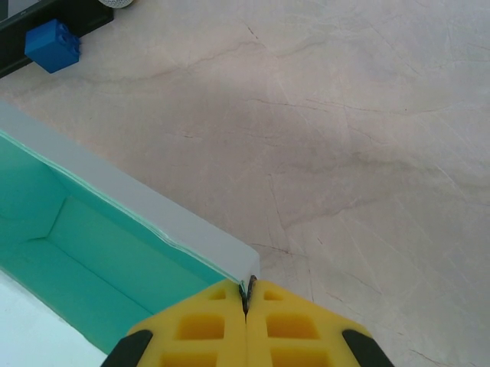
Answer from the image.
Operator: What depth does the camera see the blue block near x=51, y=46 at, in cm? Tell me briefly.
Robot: The distance from the camera to the blue block near x=51, y=46 is 30.5 cm.
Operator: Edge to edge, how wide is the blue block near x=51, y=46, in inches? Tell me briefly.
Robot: Measured across, the blue block near x=51, y=46 comes to 2.0 in.
